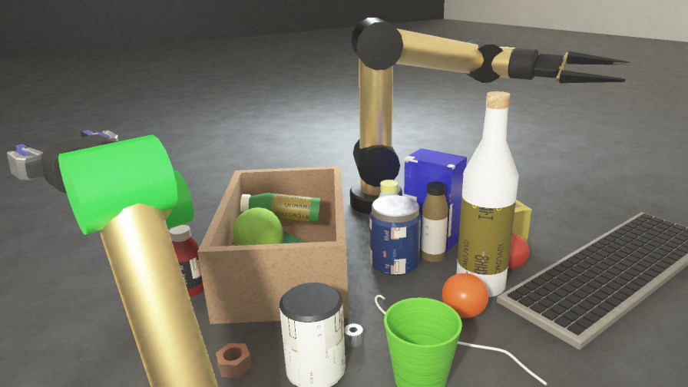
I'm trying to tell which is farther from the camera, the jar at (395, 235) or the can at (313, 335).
The jar, I'd say.

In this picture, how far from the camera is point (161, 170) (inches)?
13.3 in from the camera.

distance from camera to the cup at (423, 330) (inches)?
The depth is 24.3 in.

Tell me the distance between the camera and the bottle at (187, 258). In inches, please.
The camera is 29.5 in from the bottle at (187, 258).

